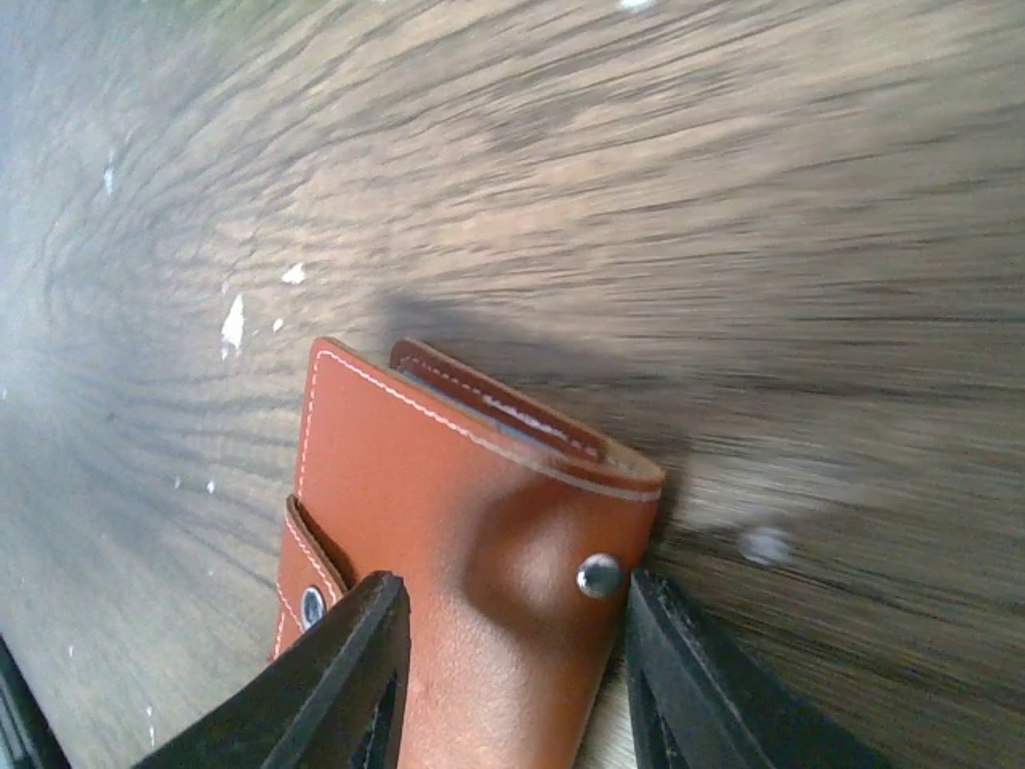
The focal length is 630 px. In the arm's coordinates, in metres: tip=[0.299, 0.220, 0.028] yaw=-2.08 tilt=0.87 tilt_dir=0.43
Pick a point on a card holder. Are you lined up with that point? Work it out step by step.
Card holder: pixel (442, 479)
Where the gripper would land if lowered straight down: (519, 610)
Gap right in the picture ≈ -0.015 m
Gap up in the picture ≈ 0.019 m
Picture right, in the arm's axes = (cos(yaw), sin(yaw)) = (cos(-2.08), sin(-2.08)) = (-0.487, -0.873)
Picture up, in the arm's axes = (-sin(yaw), cos(yaw)) = (0.873, -0.487)
Move = gap right × picture right + gap up × picture up = -0.015 × (-0.487, -0.873) + 0.019 × (0.873, -0.487) = (0.024, 0.004) m
Target = tip + move = (0.299, 0.220) + (0.024, 0.004) = (0.323, 0.224) m
Length of the move = √(0.024² + 0.004²) = 0.024 m
Lined up (within 0.02 m)? 0.024 ≥ 0.02, so no
